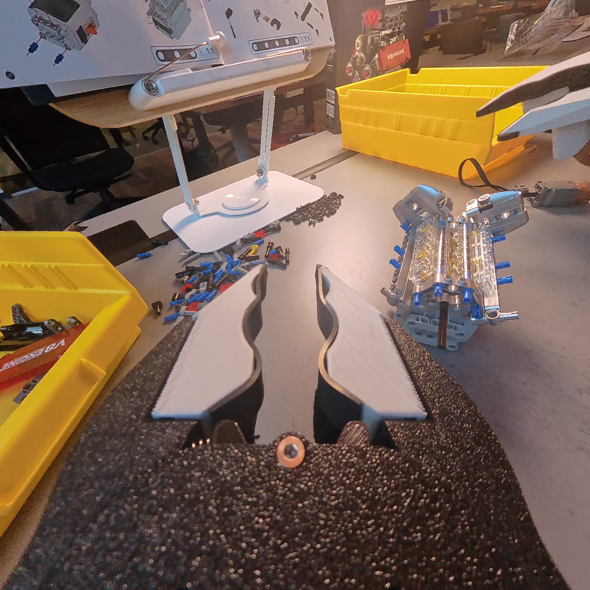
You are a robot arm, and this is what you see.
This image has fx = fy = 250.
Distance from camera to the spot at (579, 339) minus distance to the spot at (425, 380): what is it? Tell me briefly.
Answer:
by 4.7in
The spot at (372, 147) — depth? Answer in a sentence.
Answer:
The spot at (372, 147) sits about 18.6in away.
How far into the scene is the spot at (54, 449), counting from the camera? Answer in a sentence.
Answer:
It's 6.3in away.
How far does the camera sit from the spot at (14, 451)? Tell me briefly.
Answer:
Roughly 5.2in from the viewpoint.
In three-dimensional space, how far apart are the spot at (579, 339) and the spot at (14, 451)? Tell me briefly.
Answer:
Best guess: 14.8in.
